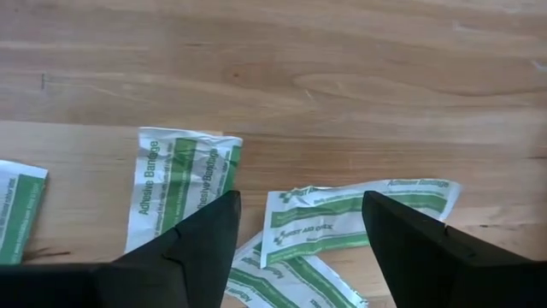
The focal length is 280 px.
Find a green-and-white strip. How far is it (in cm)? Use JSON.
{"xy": [186, 158], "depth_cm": 8.5}
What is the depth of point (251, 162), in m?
0.09
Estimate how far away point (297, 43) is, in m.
0.08
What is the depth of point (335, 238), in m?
0.11
